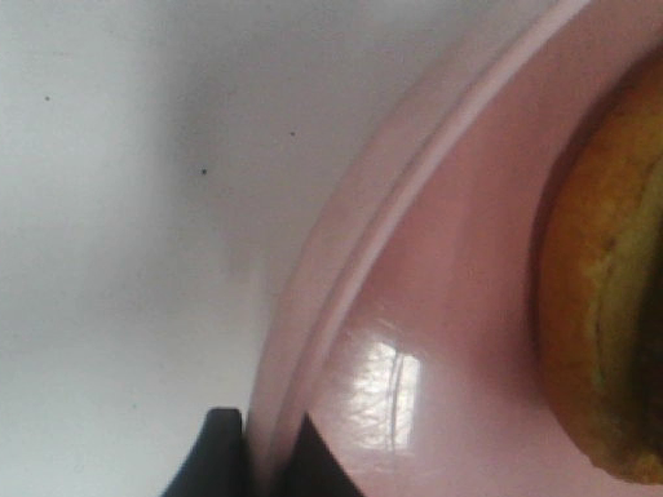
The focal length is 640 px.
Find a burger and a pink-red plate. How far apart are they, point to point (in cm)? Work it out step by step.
Burger: pixel (608, 289), depth ≈ 11.9 cm
Pink-red plate: pixel (445, 389), depth ≈ 12.9 cm
Gap in the image plane ≈ 3.3 cm
Depth gap = 12.9 − 11.9 = 1.0 cm
Distance = √(gap in the image plane² + depth gap²) = √(3.3² + 1.0²) = 3.4 cm
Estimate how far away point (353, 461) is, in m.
0.12
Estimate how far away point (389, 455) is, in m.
0.13
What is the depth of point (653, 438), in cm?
12.7
